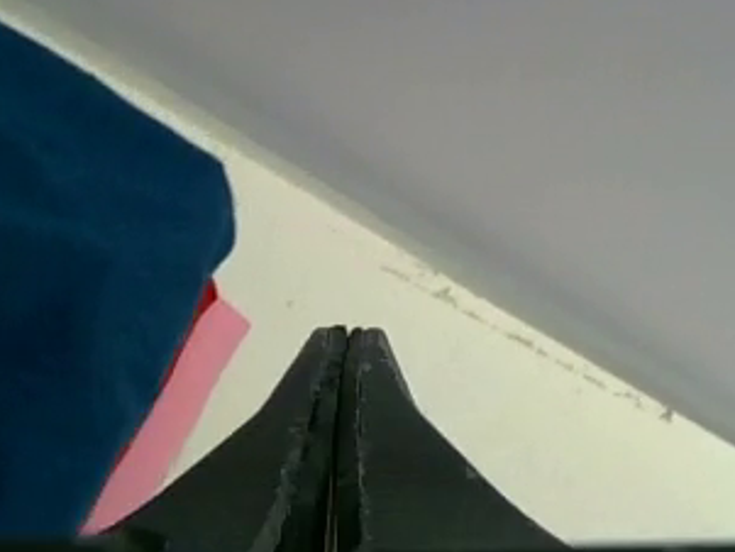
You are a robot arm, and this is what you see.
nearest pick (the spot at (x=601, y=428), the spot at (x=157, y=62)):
The spot at (x=157, y=62)
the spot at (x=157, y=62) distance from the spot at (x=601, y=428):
387 millimeters
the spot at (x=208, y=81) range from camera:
520 millimeters
